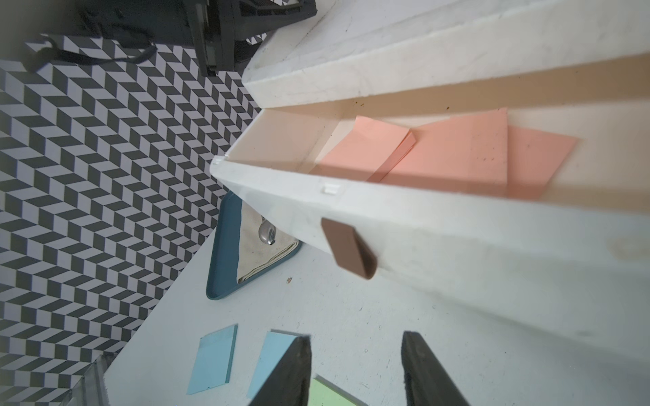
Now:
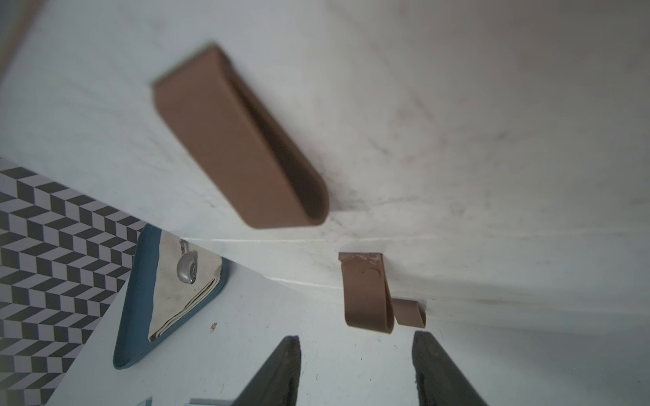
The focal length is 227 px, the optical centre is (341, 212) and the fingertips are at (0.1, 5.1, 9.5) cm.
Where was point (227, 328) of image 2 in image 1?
[301, 282]
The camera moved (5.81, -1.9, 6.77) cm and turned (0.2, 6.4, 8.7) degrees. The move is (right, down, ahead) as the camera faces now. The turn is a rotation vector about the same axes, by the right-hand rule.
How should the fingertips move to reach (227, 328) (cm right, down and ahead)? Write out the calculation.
Match in image 1: (301, 282)
Lens distortion: small
Corrected for the turn = (301, 282) rotated by (-0.2, -6.4, -8.7) degrees = (286, 292)
Parallax in x = 286 - 227 = 59 px
Pixels from centre = 286 - 341 = -55 px
Depth = (focal length * move right - pixels from centre * move ahead) / parallax = (227 * 5.81 - (-55) * 6.77) / 59 = (1318.87 - (-372.35)) / 59 = 1691.22 / 59 = 28.7 cm
Right of the camera ~ -14.7 cm
Down from the camera ~ 13.7 cm
From the fingertips = (right, down, depth) - fingertips = (-14.7, 13.7, 28.7) - (0.1, 5.1, 9.5) = (-14.8, 8.6, 19.2) cm
Between the fingers? no
